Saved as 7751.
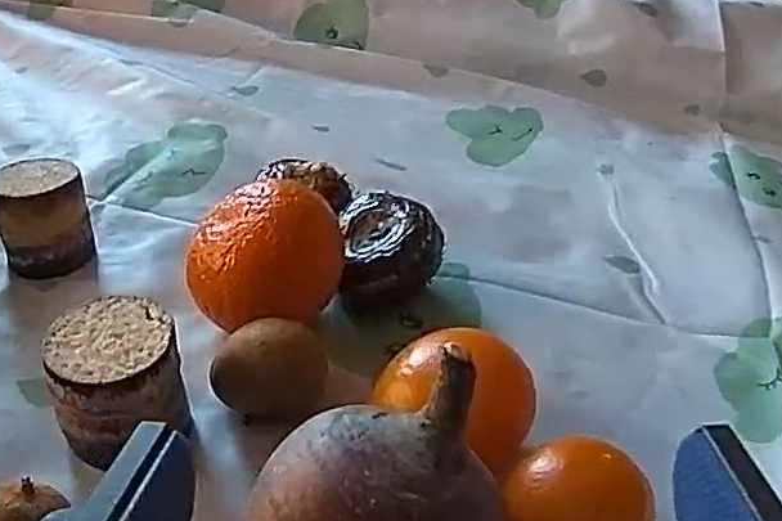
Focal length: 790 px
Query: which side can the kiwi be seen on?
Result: left
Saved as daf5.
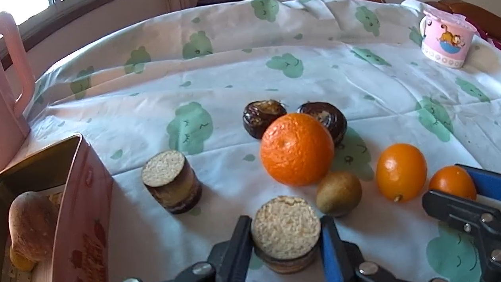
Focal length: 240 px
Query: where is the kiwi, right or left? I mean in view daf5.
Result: right
